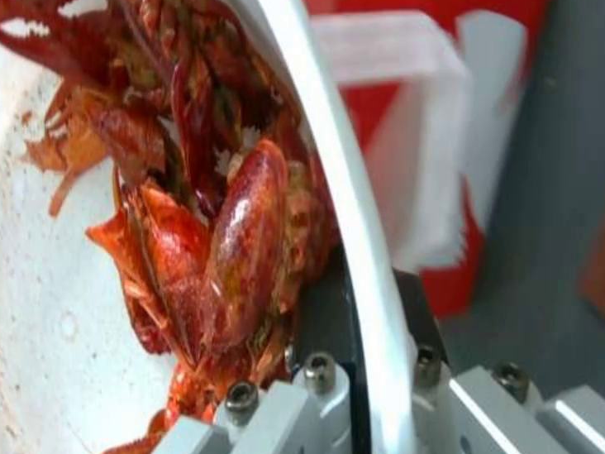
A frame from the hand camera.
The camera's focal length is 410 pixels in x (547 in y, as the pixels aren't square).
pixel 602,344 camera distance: 310 mm
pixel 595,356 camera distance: 316 mm
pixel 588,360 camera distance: 321 mm
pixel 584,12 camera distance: 300 mm
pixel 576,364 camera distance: 325 mm
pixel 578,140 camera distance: 310 mm
